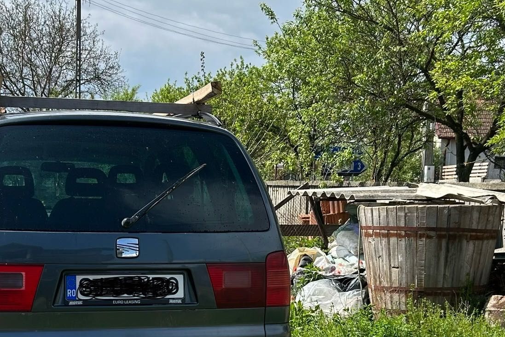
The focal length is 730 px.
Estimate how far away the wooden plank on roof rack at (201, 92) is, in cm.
478.5
